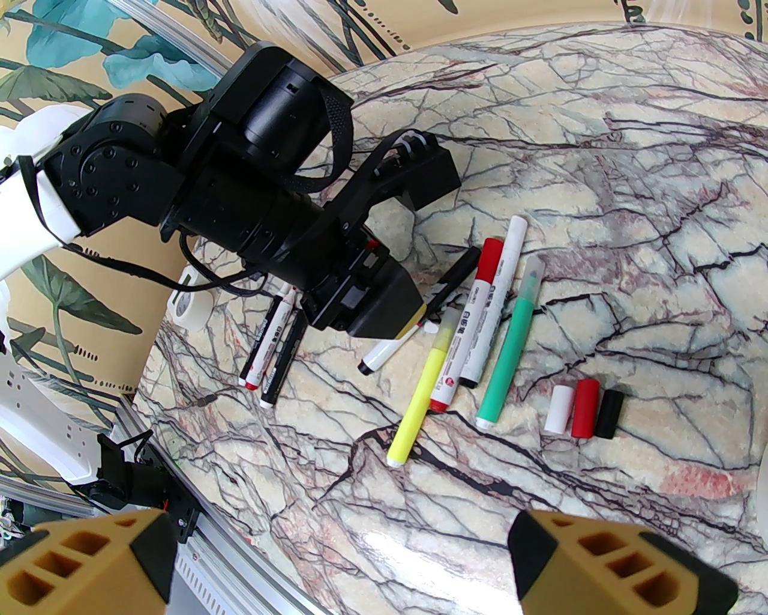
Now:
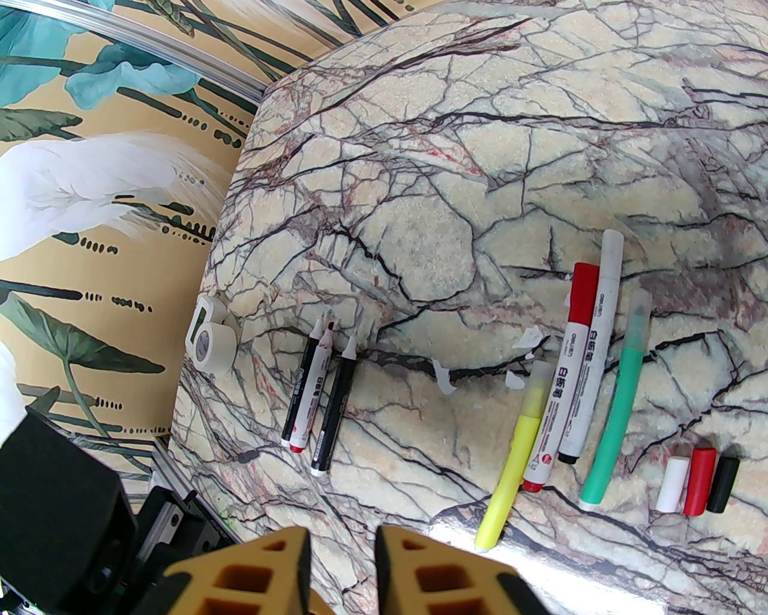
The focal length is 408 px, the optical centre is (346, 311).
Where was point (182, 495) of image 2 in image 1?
[137, 443]
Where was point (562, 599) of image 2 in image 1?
[463, 516]
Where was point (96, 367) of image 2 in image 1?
[82, 317]
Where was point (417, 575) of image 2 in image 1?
on the gripper
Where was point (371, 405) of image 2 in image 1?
[317, 348]
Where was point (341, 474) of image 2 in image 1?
[285, 407]
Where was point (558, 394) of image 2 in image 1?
[461, 331]
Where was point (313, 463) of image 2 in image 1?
[263, 396]
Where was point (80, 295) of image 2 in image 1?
[81, 250]
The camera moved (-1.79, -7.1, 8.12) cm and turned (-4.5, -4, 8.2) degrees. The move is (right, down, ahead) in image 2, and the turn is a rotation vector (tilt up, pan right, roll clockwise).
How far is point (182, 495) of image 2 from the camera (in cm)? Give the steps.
Match in image 1: (137, 443)
Lens distortion: too large to triangulate
Estimated depth: about 56.1 cm
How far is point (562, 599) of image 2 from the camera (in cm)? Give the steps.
Match in image 1: (463, 516)
Lens distortion: too large to triangulate
Estimated depth: about 17.5 cm
